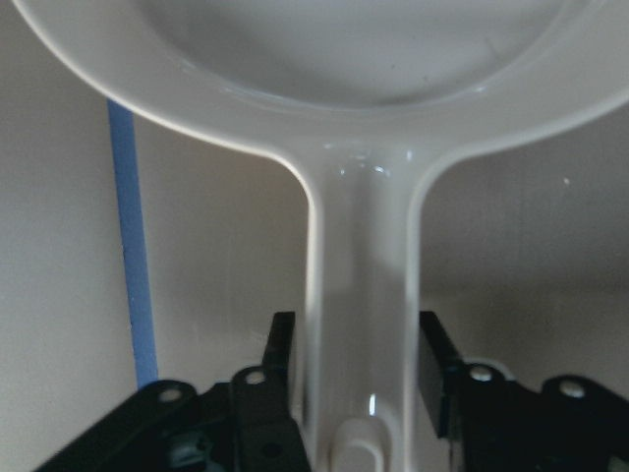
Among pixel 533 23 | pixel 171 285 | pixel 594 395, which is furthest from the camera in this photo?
pixel 171 285

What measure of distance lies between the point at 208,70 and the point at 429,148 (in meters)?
0.09

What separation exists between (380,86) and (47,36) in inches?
4.48

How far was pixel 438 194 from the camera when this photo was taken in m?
0.19

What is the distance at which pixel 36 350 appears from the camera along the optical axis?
0.669 feet

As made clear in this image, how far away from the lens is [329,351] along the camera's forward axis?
0.495 ft

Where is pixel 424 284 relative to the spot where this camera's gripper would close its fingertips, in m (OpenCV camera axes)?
(0.031, -0.018, 0.033)

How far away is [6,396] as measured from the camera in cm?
20.8

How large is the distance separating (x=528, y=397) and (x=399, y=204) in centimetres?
6.7

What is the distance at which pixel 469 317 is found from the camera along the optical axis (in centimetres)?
19.4

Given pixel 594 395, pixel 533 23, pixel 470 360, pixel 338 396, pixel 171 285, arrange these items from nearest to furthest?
1. pixel 594 395
2. pixel 470 360
3. pixel 338 396
4. pixel 533 23
5. pixel 171 285

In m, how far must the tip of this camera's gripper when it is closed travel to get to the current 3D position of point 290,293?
0.05

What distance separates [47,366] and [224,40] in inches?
6.33

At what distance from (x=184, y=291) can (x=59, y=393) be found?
0.08 meters

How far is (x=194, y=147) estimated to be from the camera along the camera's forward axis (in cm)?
18.8

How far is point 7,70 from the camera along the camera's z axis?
187mm

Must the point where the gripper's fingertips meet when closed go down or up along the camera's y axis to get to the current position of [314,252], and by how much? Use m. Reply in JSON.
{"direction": "up", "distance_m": 0.033}

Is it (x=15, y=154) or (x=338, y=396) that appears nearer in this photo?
(x=338, y=396)

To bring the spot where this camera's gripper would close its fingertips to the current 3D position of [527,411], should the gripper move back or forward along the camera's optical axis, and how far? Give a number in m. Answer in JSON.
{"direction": "back", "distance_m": 0.053}

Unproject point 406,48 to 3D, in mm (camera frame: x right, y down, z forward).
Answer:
(32, -71, 176)

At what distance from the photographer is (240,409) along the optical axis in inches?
4.22

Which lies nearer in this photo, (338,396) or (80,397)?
(338,396)

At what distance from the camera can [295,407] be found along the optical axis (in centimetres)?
14.2

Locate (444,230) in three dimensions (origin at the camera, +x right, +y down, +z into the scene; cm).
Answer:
(5.0, -0.2, 18.9)

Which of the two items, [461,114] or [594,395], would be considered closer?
[594,395]

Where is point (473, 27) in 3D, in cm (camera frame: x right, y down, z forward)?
(5.7, -7.8, 17.3)

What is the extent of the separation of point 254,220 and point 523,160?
0.366ft
